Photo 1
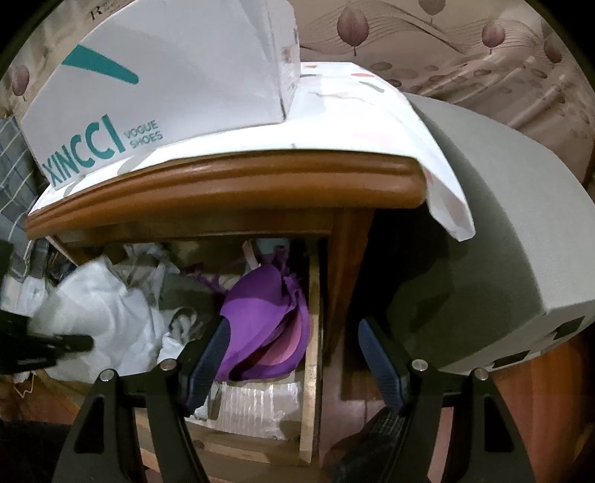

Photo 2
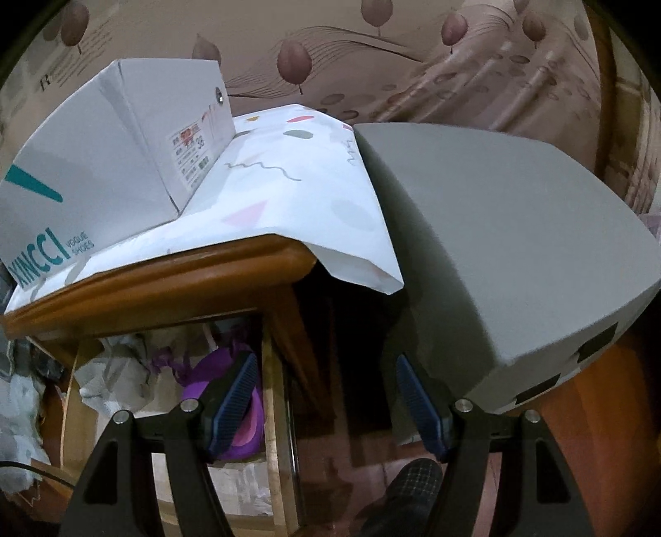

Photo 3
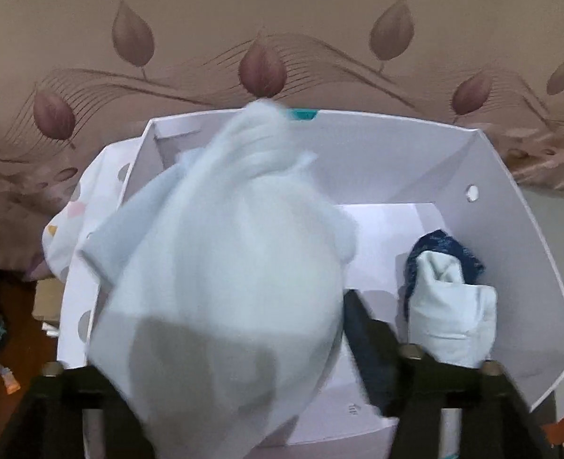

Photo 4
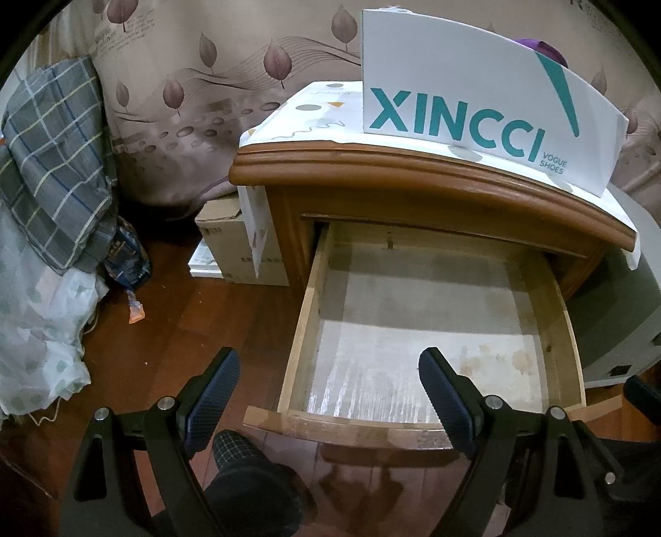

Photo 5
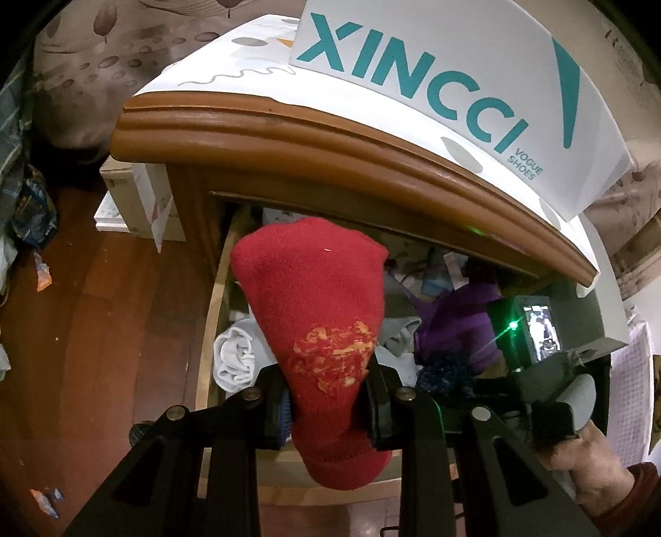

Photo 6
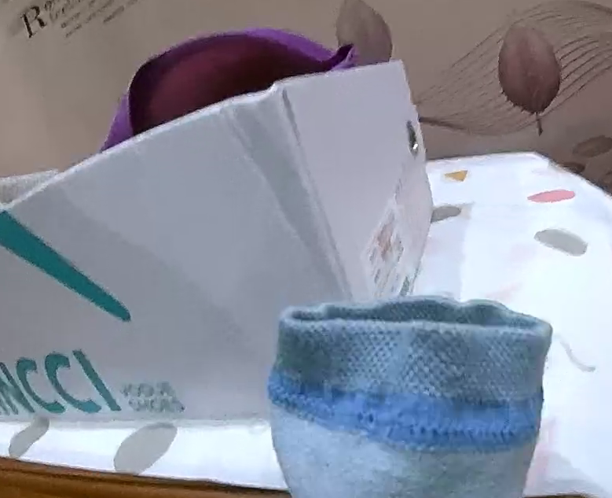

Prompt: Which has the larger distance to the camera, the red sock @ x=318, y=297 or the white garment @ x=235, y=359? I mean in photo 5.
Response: Farther: the white garment

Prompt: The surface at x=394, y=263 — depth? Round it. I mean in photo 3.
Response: Approximately 0.26 metres.

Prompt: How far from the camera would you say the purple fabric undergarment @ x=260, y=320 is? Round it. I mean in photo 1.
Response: 0.18 metres, roughly.

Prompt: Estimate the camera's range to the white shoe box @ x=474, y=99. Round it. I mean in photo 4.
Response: 0.13 metres or so.

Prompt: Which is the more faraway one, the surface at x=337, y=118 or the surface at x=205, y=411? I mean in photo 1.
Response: The surface at x=205, y=411 lies farther out.

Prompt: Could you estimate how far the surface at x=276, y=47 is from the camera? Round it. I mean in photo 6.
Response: I'd say 0.21 metres.

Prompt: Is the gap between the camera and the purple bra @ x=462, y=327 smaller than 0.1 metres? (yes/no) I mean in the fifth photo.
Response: no

